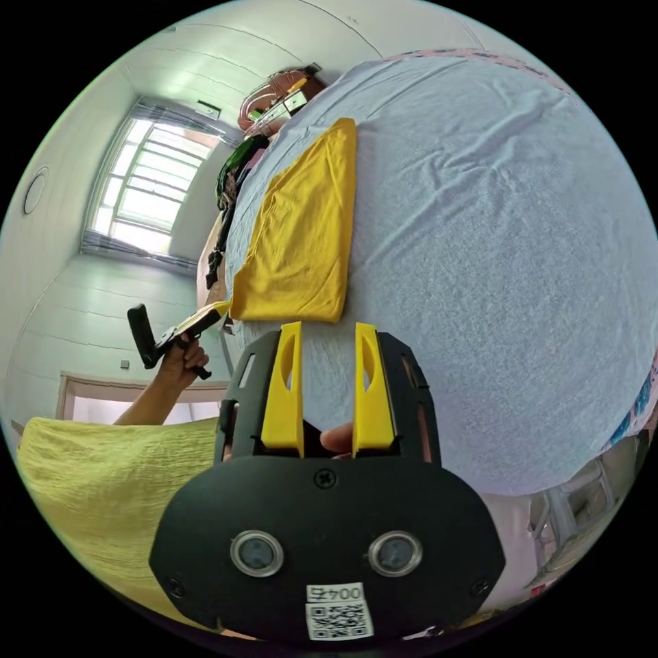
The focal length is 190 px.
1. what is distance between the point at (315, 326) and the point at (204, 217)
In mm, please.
Looks like 3631 millimetres.
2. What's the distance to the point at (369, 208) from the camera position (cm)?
I'd say 23.4 centimetres.
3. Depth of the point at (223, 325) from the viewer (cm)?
Somewhere near 198.0 centimetres.
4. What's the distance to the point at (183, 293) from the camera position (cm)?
About 264.8 centimetres from the camera.
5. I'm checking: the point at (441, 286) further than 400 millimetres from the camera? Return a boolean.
false
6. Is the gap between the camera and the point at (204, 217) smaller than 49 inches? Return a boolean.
false
